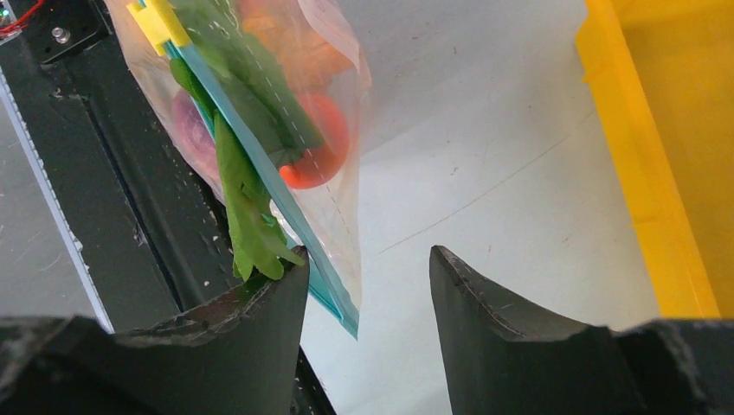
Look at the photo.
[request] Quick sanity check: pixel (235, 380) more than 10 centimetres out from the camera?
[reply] no
